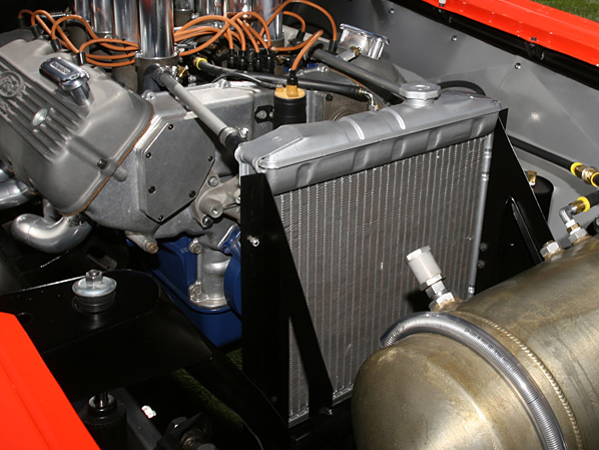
Operator: The black hose at (279, 81) — depth?
A: 17.9 m B: 8.2 m C: 1.7 m D: 3.8 m
Robot: C
Operator: Determine whether the aluminum valve cover or the point at (577, 277) is closer to the camera.
A: the point at (577, 277) B: the aluminum valve cover
Robot: A
Operator: In three-dimensional space, how far apart are the black hose at (279, 81) and the aluminum valve cover at (49, 119)?
A: 0.2 m B: 0.4 m C: 0.8 m D: 0.1 m
Robot: B
Operator: What's the depth to the radiator core?
A: 0.8 m B: 1.5 m C: 0.4 m
Robot: B
Operator: Given 4 m, is the point at (530, 59) nearer the camera than that?
A: No B: Yes
Robot: B
Operator: For this image, is the point at (560, 320) less than 0.57 m away from the camera?
A: Yes B: No
Robot: B
